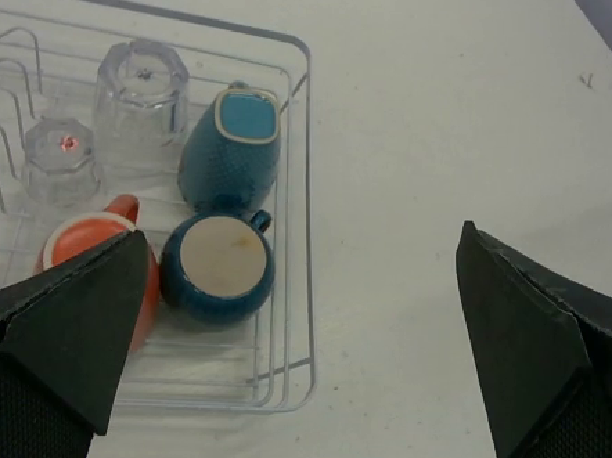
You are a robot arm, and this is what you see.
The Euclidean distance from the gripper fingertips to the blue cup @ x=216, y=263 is 241mm.
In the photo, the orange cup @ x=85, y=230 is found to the left of the gripper.
